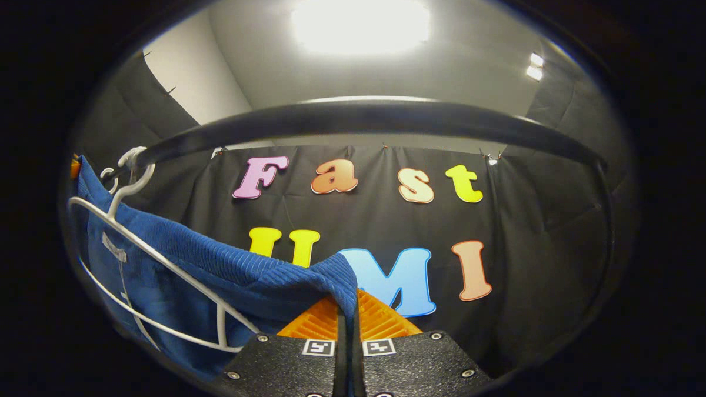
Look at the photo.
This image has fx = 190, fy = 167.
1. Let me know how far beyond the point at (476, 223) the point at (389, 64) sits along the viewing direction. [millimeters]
Around 595 millimetres.
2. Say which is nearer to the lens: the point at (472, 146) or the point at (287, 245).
The point at (287, 245).
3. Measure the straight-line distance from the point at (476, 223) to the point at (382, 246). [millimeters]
Around 464 millimetres.
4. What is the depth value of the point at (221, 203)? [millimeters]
Around 839 millimetres.
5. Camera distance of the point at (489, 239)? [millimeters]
Around 670 millimetres.
